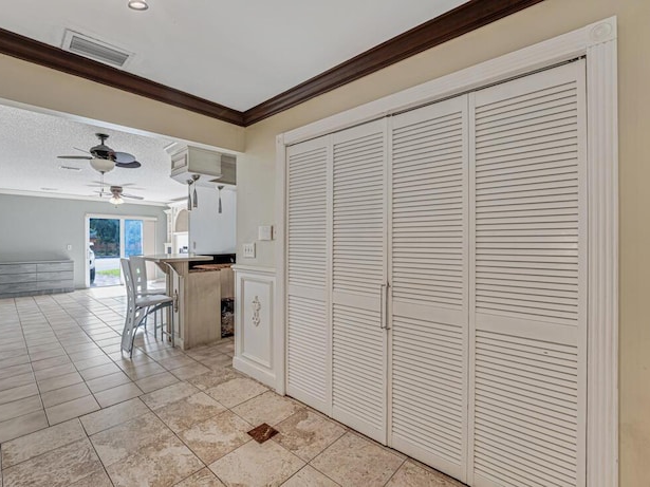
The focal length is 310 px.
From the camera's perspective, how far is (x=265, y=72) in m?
2.28

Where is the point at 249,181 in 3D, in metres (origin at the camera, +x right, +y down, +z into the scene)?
(-0.72, -0.59, 2.99)

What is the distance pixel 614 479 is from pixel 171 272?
4346 mm

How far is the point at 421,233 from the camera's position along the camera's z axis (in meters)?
1.82

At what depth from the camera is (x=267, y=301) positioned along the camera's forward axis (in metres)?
2.79

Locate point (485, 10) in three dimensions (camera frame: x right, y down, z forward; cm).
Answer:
(80, -117, 158)

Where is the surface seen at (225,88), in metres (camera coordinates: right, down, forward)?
(-0.80, -1.25, 2.52)

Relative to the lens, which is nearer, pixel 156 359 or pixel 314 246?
pixel 314 246

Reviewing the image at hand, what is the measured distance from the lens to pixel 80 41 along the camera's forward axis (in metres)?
1.89

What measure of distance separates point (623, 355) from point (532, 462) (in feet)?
2.09

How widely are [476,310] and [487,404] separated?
0.47 metres

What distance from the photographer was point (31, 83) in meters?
1.94

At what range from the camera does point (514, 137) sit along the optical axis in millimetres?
1499

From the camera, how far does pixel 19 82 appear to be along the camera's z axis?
190 cm

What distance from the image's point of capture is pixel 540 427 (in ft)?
4.68

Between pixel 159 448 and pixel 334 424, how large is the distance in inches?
44.6

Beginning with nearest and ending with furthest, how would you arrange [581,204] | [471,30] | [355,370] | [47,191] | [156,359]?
[581,204] < [471,30] < [355,370] < [156,359] < [47,191]

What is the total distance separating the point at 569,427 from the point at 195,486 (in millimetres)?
1828

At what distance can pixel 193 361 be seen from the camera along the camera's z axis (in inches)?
135

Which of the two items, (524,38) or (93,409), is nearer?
(524,38)

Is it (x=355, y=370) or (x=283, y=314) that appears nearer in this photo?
(x=355, y=370)

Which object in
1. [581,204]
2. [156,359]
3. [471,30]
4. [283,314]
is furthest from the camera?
[156,359]

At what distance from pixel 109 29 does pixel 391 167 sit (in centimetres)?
182
